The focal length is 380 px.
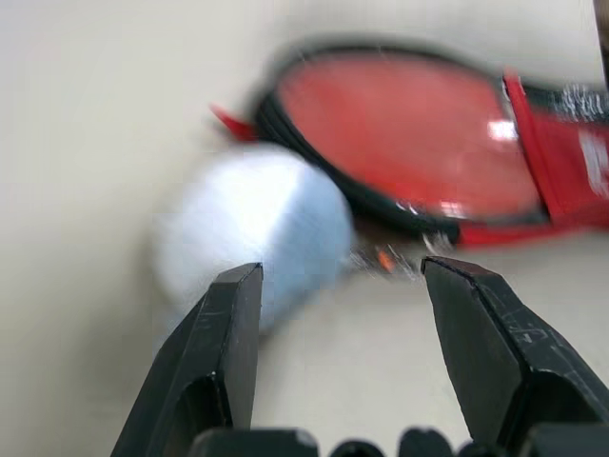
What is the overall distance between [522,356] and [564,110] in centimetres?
22.2

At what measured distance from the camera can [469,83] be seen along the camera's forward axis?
22.5 cm

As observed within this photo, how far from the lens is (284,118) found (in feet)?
0.58

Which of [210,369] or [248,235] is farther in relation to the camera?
[248,235]

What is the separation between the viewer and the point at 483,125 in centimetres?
20.8

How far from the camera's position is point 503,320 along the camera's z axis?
6.8 centimetres

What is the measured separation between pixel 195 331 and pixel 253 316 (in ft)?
0.07

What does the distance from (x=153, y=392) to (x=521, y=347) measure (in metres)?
0.06

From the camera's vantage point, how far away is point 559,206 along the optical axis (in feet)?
0.61

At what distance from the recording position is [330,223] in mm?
133

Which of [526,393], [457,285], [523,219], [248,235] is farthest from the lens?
[523,219]

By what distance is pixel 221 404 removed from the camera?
0.206ft

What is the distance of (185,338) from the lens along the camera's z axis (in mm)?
68

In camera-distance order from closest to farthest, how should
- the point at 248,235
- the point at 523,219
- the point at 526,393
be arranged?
the point at 526,393 < the point at 248,235 < the point at 523,219

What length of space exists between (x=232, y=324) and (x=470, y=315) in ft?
0.16

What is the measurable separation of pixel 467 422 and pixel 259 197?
8.6 centimetres

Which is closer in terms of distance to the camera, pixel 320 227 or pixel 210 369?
pixel 210 369

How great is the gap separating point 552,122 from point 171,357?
0.24 metres

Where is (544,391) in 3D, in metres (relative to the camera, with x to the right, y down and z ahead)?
(0.039, 0.026, 0.060)

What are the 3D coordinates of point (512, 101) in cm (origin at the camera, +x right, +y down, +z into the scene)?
(12.2, -7.6, 22.1)

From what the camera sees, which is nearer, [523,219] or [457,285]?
[457,285]

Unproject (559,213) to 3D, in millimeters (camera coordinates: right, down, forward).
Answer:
(124, -8, 183)

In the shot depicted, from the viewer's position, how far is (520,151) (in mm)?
202
